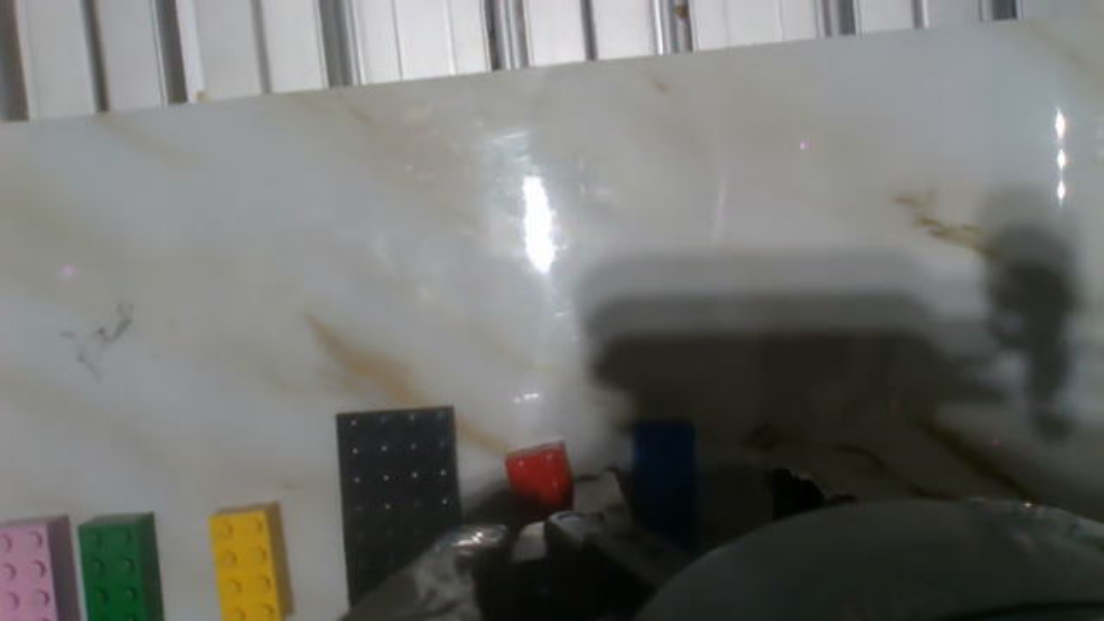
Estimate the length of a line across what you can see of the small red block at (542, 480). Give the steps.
True size ~ 1.7 cm
Edges: (511, 488), (572, 473)
Apparent size = sqrt((572 - 511)**2 + (488 - 473)**2) = 63 px
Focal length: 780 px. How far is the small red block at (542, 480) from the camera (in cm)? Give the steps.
Depth = focal length * true size / apparent size = 780 * 1.7 / 63 = 21.0 cm
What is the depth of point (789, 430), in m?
0.22
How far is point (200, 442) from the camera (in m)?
0.22
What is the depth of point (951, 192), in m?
0.22
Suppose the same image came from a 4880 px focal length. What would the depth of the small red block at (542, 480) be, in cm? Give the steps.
Depth = focal length * true size / apparent size = 4880 * 1.7 / 63 = 131.7 cm
